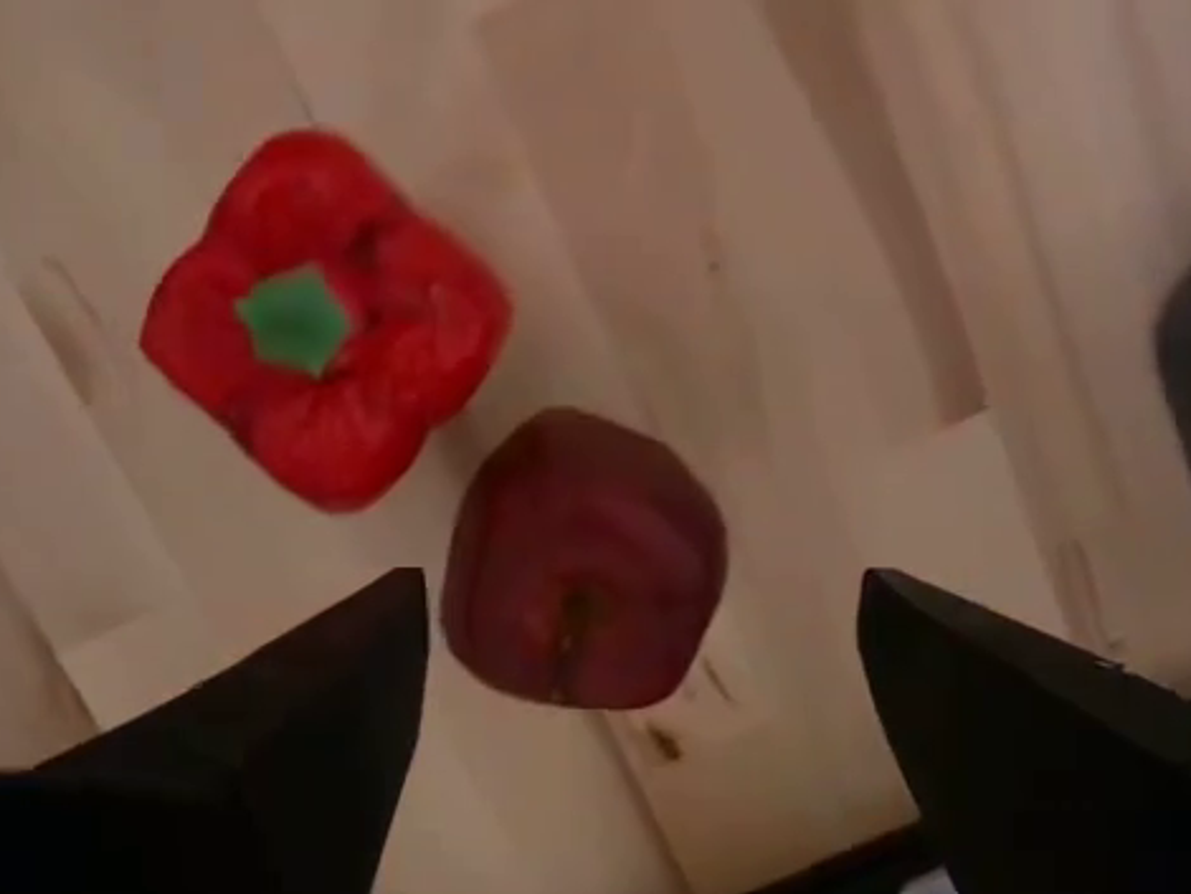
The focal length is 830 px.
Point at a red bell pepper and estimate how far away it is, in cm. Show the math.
Pixel: (328, 315)
Edge pixels: (211, 220), (439, 424)
Apparent size = √((439 - 211)² + (424 - 220)²) = 306 px
Physical size ≈ 5.7 cm
Distance = focal length × physical size / apparent size = 830 × 5.7 / 306 = 15.5 cm
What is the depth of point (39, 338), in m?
0.219
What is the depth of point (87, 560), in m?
0.232
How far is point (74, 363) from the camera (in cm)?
22.1
